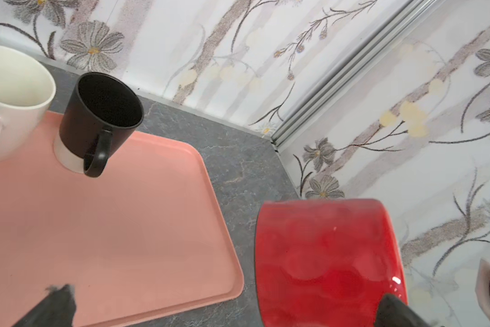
[request] The red mug at [329, 266] doesn't move, so does the pink tray at [18, 226] have to travel farther from the camera or closer to the camera to get to it?
[reply] Closer.
[request] In the image, does the black mug at [115, 111] appear to the left of the gripper?
[reply] Yep.
[request] With respect to the pink tray at [18, 226], is the red mug at [329, 266] on the right or the left as seen in the photo?
[reply] Right.
[request] Quick one: in the image, is the pink tray at [18, 226] down or up from the black mug at [115, 111]?
[reply] Down.
[request] To place the red mug at [329, 266] at the black mug at [115, 111], would a person move it down or up in the picture?
[reply] Up.
[request] If the gripper travels 70 cm the way it's pointing, do its fingertips stop short of the point level with the black mug at [115, 111]?
[reply] Nope.
